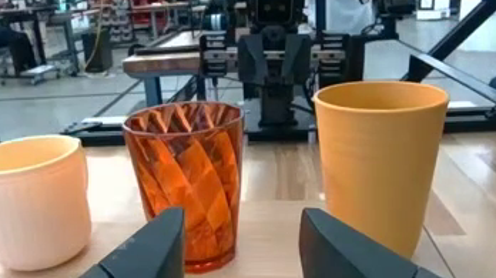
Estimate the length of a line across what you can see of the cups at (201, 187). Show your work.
Physical span ≈ 7.6 cm
Opposite edges: (138, 187), (240, 187)
Apparent span = 240 − 138 = 102 px
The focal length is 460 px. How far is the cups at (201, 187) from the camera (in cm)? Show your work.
Distance = focal length × physical span ÷ apparent span = 460 × 7.6 ÷ 102 = 34.3 cm
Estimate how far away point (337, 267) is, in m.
0.083
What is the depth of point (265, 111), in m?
0.752
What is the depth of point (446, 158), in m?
0.606
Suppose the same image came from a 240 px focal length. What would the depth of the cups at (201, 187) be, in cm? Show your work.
Distance = focal length × physical span ÷ apparent span = 240 × 7.6 ÷ 102 = 17.9 cm
